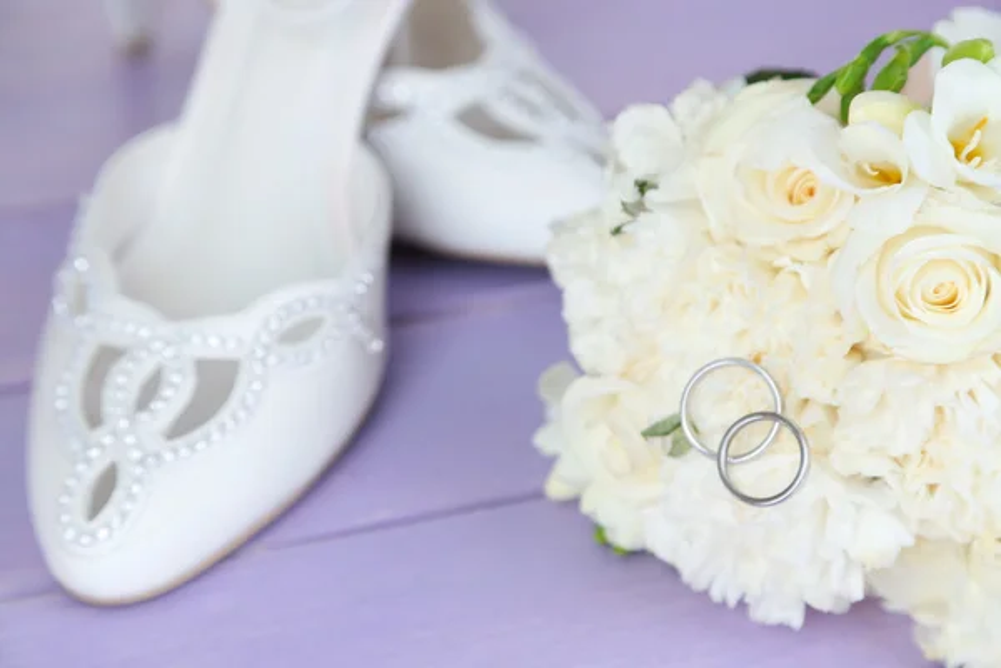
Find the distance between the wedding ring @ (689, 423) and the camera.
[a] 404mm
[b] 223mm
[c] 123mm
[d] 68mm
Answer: [a] 404mm
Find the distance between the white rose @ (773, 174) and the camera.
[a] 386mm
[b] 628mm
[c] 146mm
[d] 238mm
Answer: [a] 386mm
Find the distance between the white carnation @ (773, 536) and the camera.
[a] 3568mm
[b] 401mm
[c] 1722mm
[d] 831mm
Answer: [b] 401mm
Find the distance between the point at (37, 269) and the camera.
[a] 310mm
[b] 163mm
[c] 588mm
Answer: [c] 588mm
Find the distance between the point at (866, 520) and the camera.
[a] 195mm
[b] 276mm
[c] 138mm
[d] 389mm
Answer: [d] 389mm
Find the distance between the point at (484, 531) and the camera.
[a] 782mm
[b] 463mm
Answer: [b] 463mm
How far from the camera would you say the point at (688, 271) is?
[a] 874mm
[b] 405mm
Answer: [b] 405mm
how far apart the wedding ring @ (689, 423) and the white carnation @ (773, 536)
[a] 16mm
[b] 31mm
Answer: [b] 31mm
